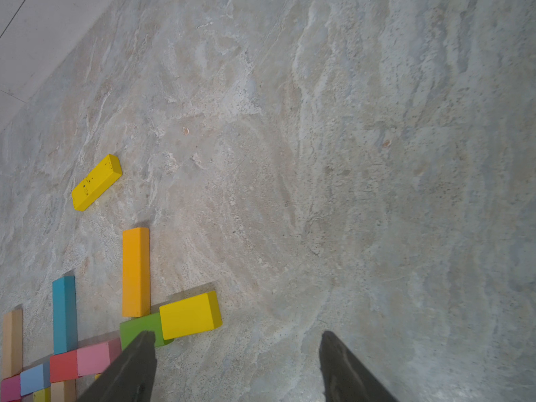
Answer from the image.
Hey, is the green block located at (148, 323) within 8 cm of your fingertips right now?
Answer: No.
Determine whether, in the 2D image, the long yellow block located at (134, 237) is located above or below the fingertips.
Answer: The long yellow block located at (134, 237) appears above the fingertips in the 2D image.
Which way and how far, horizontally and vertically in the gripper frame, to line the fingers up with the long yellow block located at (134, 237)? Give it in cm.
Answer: Move 11.7 cm left and 5.6 cm down.
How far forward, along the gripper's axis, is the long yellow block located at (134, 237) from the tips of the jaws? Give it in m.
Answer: That'd be 0.160 m.
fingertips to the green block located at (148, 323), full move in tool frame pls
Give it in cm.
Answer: The gripper should go 9.0 cm left, 11.5 cm down and 9.9 cm forward.
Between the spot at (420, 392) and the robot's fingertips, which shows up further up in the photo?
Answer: The robot's fingertips are further up in the photo.
